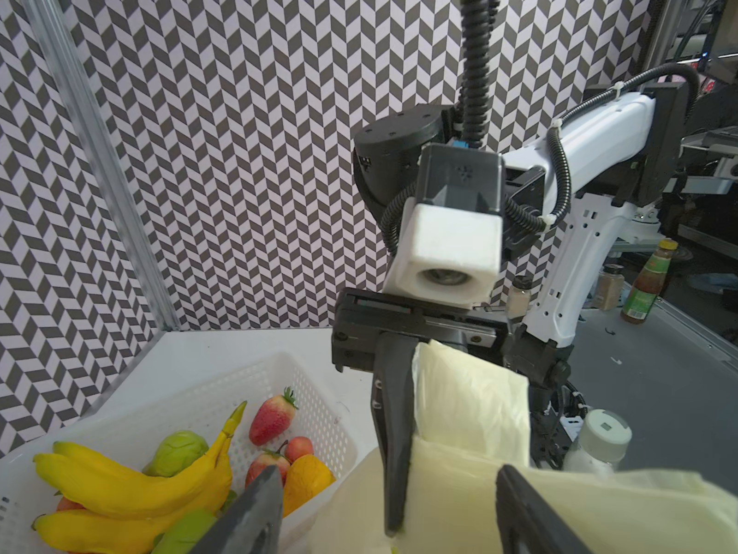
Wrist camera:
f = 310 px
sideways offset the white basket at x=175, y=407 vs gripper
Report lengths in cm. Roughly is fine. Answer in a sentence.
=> Measured left/right from the fingertips, the white basket at x=175, y=407 sits 28 cm to the left.
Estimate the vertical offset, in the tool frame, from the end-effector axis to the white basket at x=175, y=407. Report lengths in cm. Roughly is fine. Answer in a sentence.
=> The TCP, moving up or down in gripper coordinates to center on the white basket at x=175, y=407, needs to go 23 cm down.
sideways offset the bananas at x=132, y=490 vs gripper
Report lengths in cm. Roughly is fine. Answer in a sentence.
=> Measured left/right from the fingertips, the bananas at x=132, y=490 sits 27 cm to the left.
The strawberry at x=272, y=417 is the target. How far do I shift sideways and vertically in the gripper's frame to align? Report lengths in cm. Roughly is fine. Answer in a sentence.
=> The in-plane displacement from the gripper axis to the strawberry at x=272, y=417 amounts to 16 cm to the left and 26 cm down.
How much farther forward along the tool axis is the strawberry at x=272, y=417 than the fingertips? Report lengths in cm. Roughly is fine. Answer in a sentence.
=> Along the tool axis, the strawberry at x=272, y=417 sits beyond the tool tip by 28 cm.
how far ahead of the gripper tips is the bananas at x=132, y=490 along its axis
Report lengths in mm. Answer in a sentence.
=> To be level with the bananas at x=132, y=490, the gripper must still advance 152 mm.
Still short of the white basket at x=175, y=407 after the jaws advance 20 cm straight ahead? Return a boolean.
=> true
